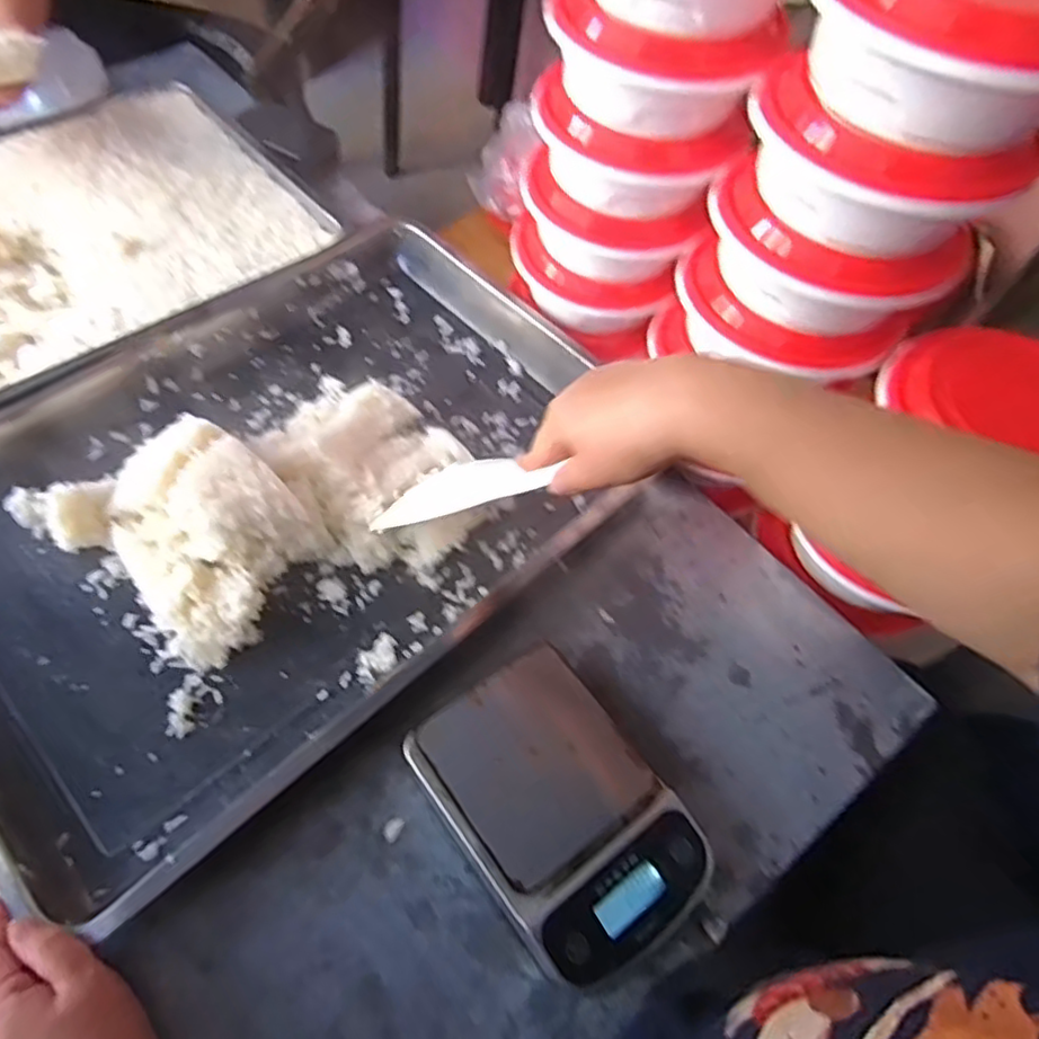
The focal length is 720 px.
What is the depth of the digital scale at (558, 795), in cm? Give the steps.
Edges: (475, 685), (650, 950)
True span ≈ 21.2 cm
Span in pixels = sqrt((650 - 475)^2 + (950 - 685)^2) = 318 px
Depth = focal length * true span / span in pixels = 720 * 21.2 / 318 = 48.0 cm
